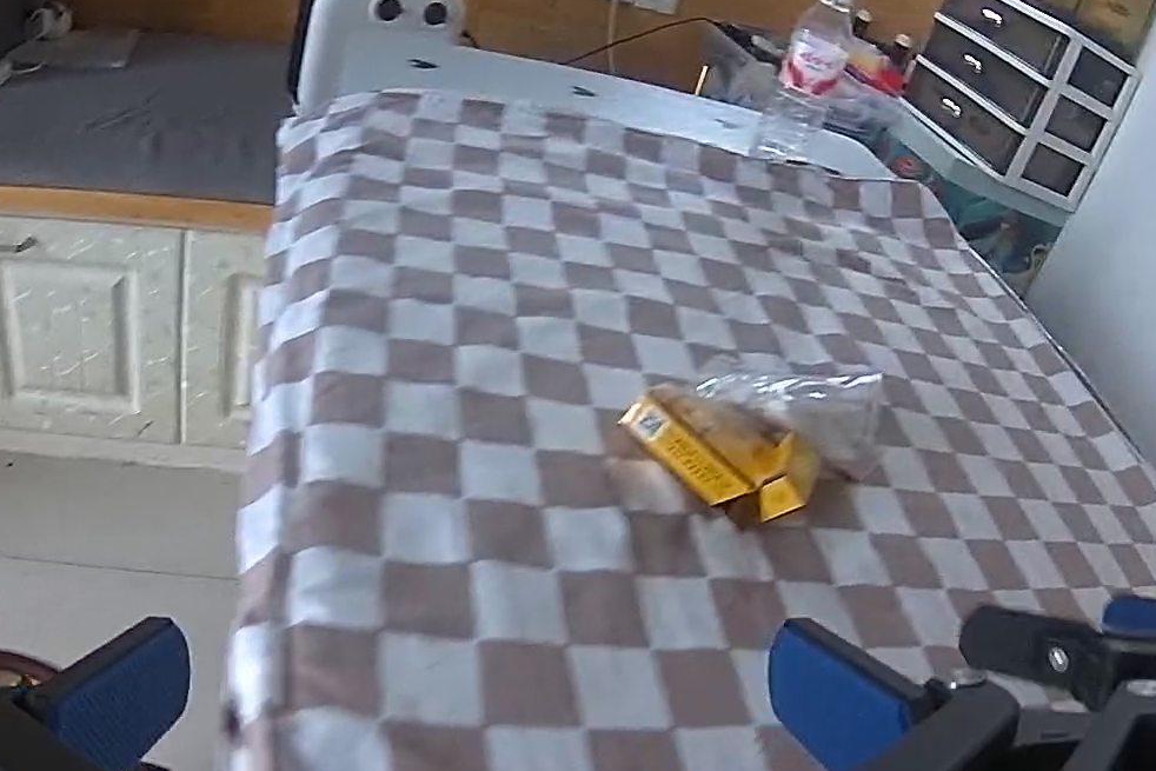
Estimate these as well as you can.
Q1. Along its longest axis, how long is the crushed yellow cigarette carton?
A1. From one end to the other, the crushed yellow cigarette carton is roughly 102 mm.

